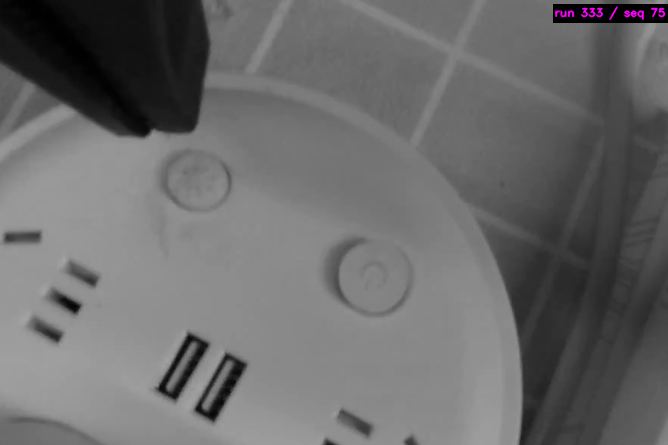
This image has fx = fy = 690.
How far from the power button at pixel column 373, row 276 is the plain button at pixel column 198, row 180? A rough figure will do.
Approximately 4 cm.
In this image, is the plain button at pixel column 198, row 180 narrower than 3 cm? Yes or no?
Yes.
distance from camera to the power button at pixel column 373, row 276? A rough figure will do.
I'd estimate 14 cm.
